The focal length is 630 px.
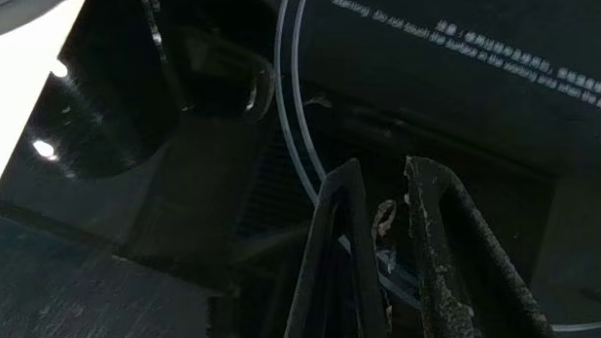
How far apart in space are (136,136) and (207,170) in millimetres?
23

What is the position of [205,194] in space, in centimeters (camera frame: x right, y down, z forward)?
(-2.8, 0.8, 18.8)

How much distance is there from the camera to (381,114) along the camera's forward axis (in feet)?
0.619

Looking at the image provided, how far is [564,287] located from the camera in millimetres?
180

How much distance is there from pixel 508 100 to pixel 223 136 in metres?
0.089

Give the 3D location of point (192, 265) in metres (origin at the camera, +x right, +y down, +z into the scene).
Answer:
(-0.032, 0.028, 0.185)

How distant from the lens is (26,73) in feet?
0.628

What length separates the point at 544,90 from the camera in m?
0.195

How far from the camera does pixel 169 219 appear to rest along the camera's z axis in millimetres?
186

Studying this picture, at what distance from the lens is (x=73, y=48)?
19.3 cm

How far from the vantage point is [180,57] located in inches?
7.72

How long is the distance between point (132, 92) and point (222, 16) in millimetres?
37

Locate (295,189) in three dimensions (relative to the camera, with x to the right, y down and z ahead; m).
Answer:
(-0.002, 0.006, 0.191)

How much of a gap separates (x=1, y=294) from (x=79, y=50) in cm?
7.4

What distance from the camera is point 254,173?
0.191 metres

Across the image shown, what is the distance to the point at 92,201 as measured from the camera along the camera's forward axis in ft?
0.607

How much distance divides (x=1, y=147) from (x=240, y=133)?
0.069 m
